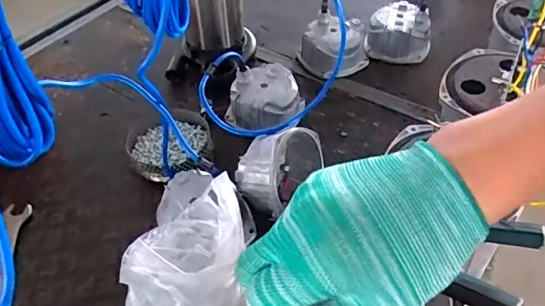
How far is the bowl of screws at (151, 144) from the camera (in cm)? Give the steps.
Opposite edges: (130, 165), (209, 130)
Real size ≈ 14.9 cm
Size in pixels = √((209 − 130)² + (165 − 130)²) = 86 px
Focal length ≈ 480 px
Depth = focal length × real size ÷ size in pixels = 480 × 14.9 ÷ 86 = 83.2 cm
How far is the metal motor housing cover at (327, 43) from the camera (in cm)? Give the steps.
Opposite edges: (297, 58), (368, 58)
Real size ≈ 14.2 cm
Size in pixels = 368 − 297 = 71 px
Depth = focal length × real size ÷ size in pixels = 480 × 14.2 ÷ 71 = 96.0 cm
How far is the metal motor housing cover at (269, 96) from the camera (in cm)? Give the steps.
Opposite edges: (230, 102), (305, 102)
Real size ≈ 13.4 cm
Size in pixels = 305 − 230 = 75 px
Depth = focal length × real size ÷ size in pixels = 480 × 13.4 ÷ 75 = 85.8 cm
